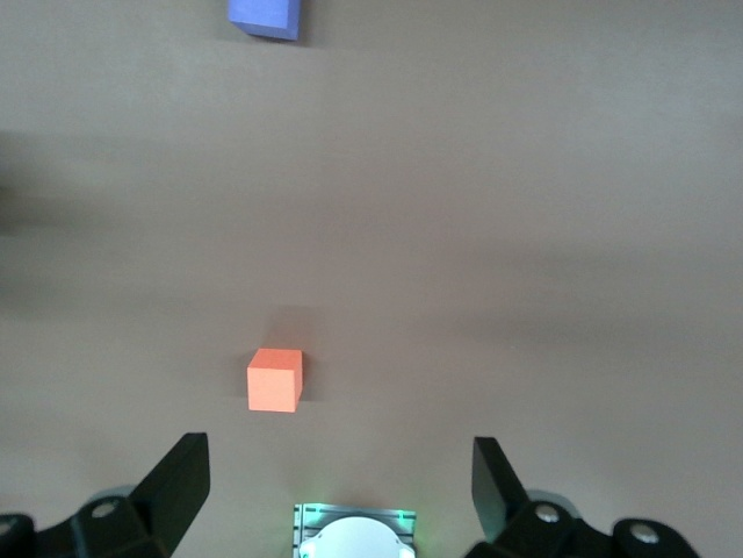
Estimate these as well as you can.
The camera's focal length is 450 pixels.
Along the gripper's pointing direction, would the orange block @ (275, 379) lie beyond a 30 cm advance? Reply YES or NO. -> YES
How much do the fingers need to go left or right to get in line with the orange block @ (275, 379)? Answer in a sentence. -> To line the gripper up with the orange block @ (275, 379), it needs to move 11.3 cm to the left.
